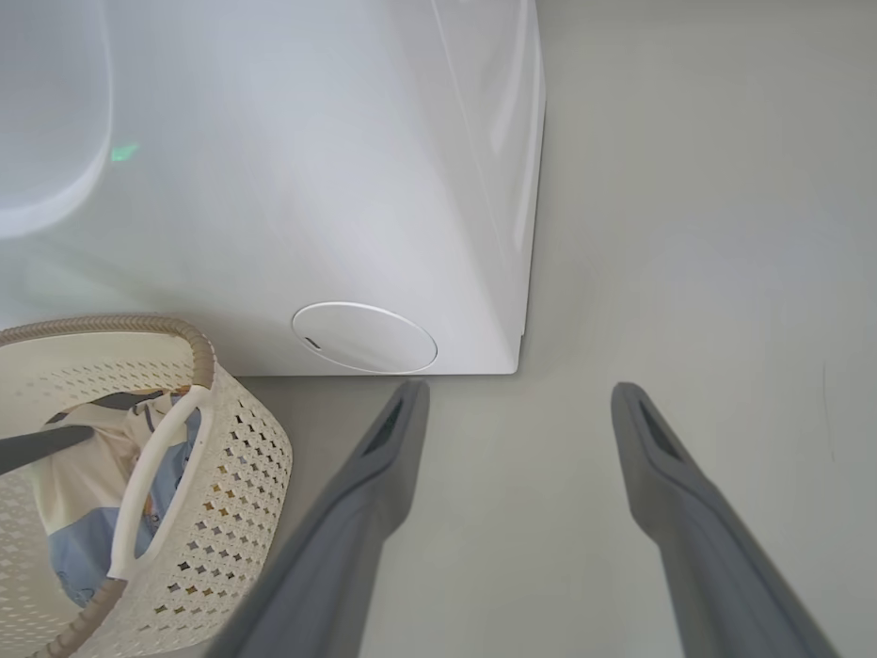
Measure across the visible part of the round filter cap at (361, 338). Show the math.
True span ≈ 10.6 cm
Endpoints: (292, 321), (435, 357)
Span in the image = √((435 − 292)² + (357 − 321)²) = 147 px
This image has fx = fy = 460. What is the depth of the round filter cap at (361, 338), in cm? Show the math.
Distance from the camera = focal length × true span ÷ span in the image = 460 × 10.6 ÷ 147 = 33.2 cm
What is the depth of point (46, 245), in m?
0.28
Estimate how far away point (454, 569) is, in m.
0.32
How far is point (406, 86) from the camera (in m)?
0.17
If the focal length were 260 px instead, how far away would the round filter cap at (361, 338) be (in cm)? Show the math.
Distance from the camera = focal length × true span ÷ span in the image = 260 × 10.6 ÷ 147 = 18.7 cm
